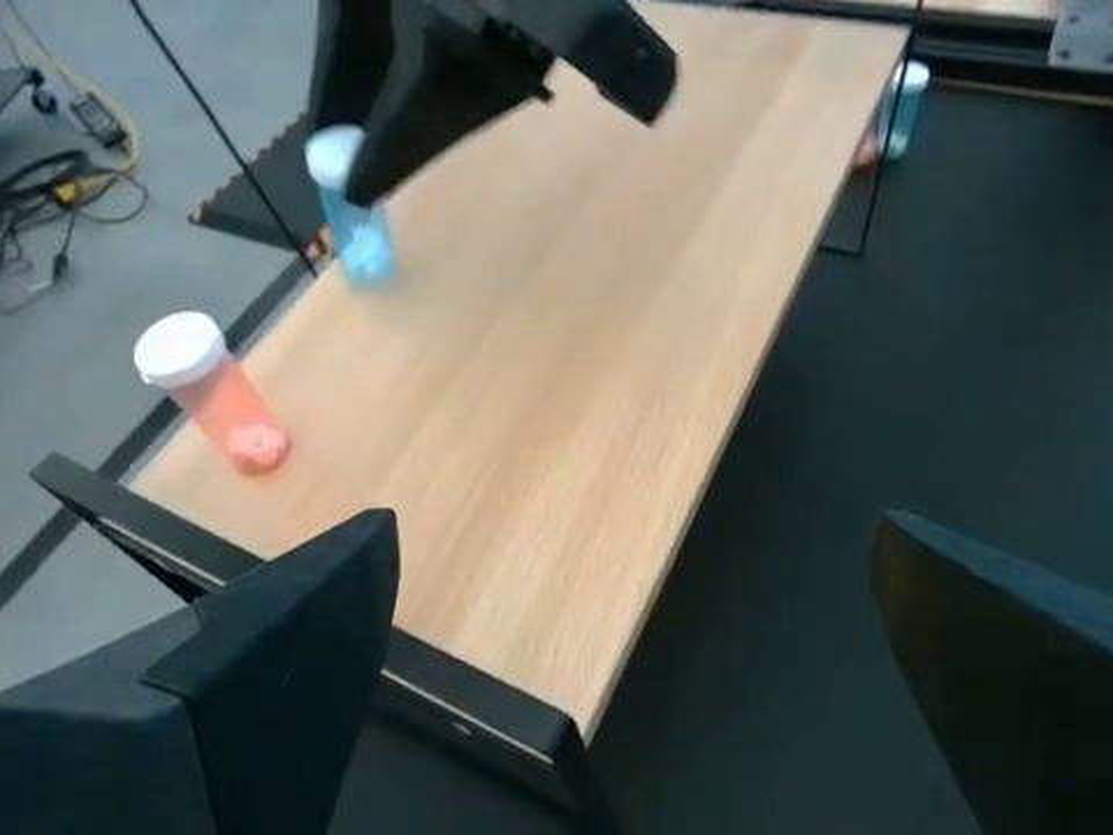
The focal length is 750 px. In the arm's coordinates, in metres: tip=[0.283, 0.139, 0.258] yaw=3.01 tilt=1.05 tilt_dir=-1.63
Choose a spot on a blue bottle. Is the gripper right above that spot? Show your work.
Blue bottle: pixel (353, 221)
Where the gripper would land: below the picture
Error right in the picture ≈ -0.100 m
Error up in the picture ≈ 0.190 m
Picture right, in the arm's axes = (cos(yaw), sin(yaw)) = (cos(3.01), sin(3.01)) = (-0.991, 0.131)
Picture up, in the arm's axes = (-sin(yaw), cos(yaw)) = (-0.131, -0.991)
Move = error right × picture right + error up × picture up = -0.100 × (-0.991, 0.131) + 0.190 × (-0.131, -0.991) = (0.074, -0.201) m
New position = tip + move = (0.283, 0.139) + (0.074, -0.201) = (0.357, -0.062) m
Length of the move = √(0.074² + (-0.201)²) = 0.214 m
Lined up (within 0.02 m)? 0.214 ≥ 0.02, so no
